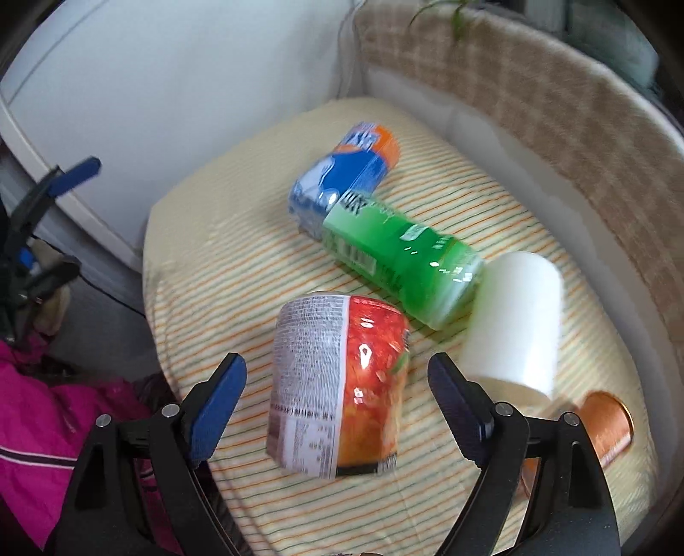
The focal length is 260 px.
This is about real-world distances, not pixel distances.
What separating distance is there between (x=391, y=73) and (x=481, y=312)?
41.7 cm

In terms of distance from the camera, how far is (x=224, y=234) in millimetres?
283

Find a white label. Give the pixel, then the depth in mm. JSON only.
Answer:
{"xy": [337, 385], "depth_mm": 118}

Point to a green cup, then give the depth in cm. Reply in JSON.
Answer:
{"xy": [402, 261], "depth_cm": 17.1}

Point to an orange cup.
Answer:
(606, 423)

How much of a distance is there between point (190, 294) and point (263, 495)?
0.692ft

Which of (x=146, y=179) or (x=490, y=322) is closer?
(x=490, y=322)

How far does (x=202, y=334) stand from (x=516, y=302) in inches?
10.31

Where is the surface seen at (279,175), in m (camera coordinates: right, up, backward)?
(-0.075, 0.140, -0.314)

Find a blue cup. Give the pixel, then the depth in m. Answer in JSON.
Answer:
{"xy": [342, 183], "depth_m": 0.210}

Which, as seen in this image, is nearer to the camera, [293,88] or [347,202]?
[347,202]

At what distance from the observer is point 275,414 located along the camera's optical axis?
4.98 inches

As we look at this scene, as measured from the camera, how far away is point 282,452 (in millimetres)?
111

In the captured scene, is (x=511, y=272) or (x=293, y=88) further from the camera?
(x=293, y=88)

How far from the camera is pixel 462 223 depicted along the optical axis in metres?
0.242

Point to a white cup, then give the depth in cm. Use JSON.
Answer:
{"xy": [513, 324], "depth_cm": 12.7}

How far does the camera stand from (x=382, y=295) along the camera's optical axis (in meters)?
0.221

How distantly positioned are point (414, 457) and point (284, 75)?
1.844 feet

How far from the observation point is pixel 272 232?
0.271 m

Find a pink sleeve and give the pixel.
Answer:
(43, 427)

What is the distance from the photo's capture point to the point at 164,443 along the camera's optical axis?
0.174 ft

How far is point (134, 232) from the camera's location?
45.0 cm

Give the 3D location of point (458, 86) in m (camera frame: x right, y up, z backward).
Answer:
(0.155, 0.253, -0.238)
